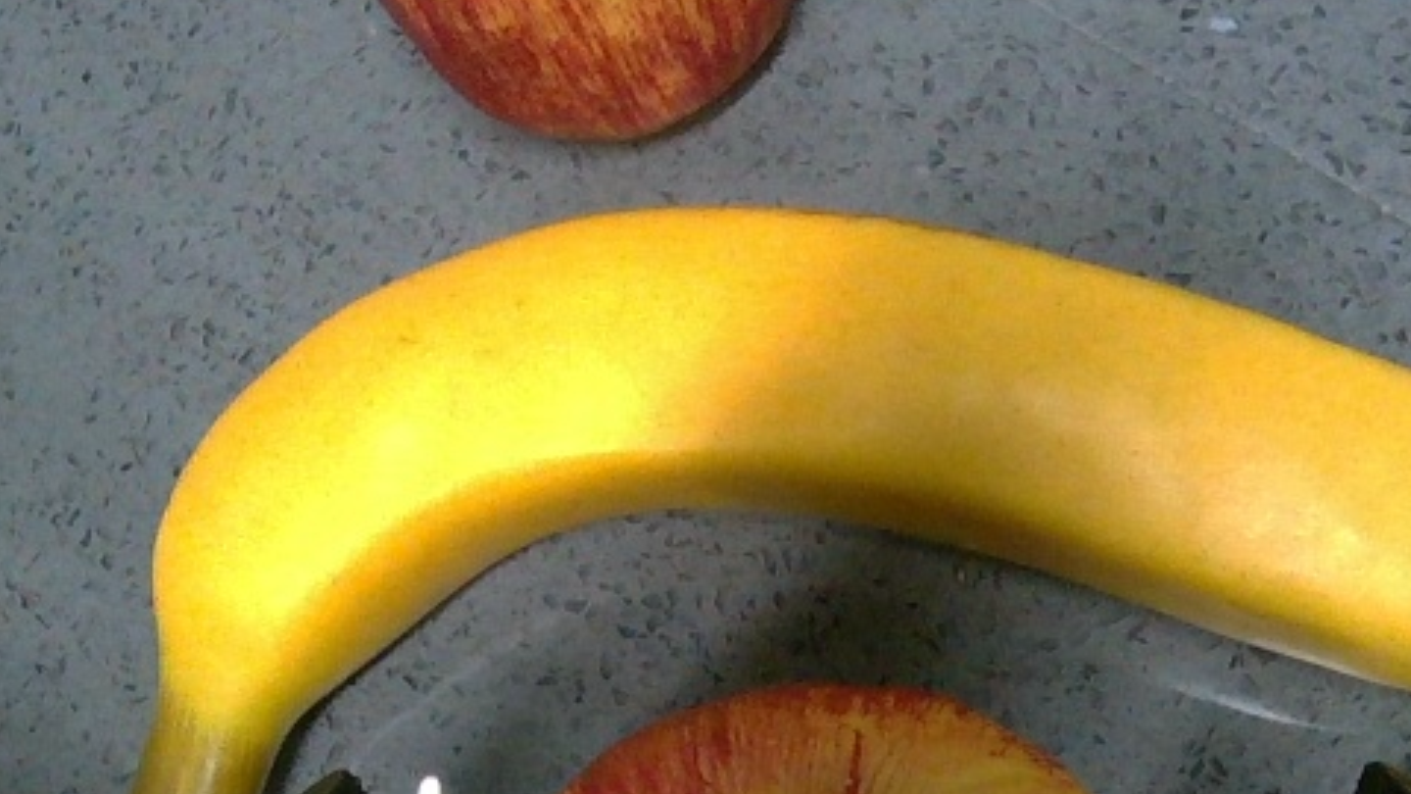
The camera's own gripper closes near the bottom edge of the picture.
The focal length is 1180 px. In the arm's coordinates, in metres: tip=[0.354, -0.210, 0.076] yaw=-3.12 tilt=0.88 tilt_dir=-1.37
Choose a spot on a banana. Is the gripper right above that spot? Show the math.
Banana: at (1174, 448)
Where the gripper would land: (832, 784)
Offset right in the image ≈ 0.036 m
Offset up in the image ≈ 0.037 m
Image right, in the arm's axes = (cos(yaw), sin(yaw)) = (cos(-3.12), sin(-3.12)) = (-1.000, -0.022)
Image up, in the arm's axes = (-sin(yaw), cos(yaw)) = (0.022, -1.000)
Move = offset right × image right + offset up × image up = 0.036 × (-1.000, -0.022) + 0.037 × (0.022, -1.000) = (-0.035, -0.038) m
Target = tip + move = (0.354, -0.210) + (-0.035, -0.038) = (0.319, -0.248) m
Distance to move = √((-0.035)² + (-0.038)²) = 0.052 m
Lined up (within 0.02 m)? 0.052 ≥ 0.02, so no
